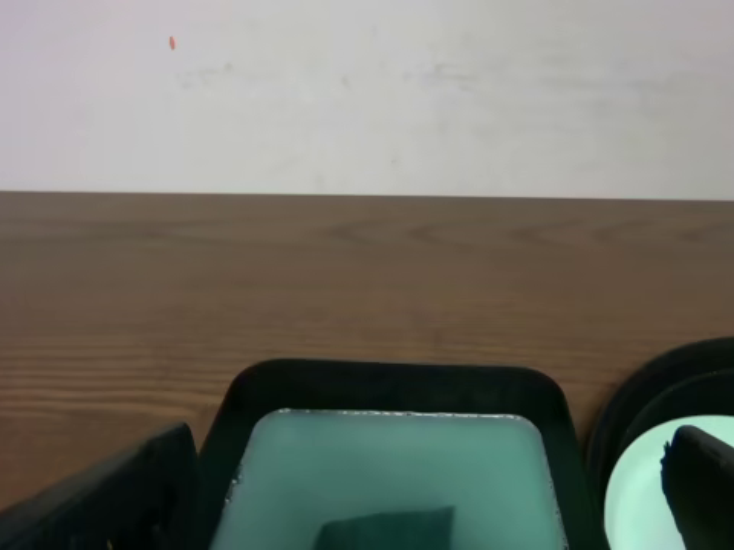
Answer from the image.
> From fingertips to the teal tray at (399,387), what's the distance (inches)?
8.5 in
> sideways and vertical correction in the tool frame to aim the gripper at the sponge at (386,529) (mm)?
Left: 22 mm / down: 144 mm
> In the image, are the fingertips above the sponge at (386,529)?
Yes
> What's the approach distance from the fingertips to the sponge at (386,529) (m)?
0.090 m
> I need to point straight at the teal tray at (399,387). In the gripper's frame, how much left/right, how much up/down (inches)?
Left: 0.8 in / down: 4.9 in
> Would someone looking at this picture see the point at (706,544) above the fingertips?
No
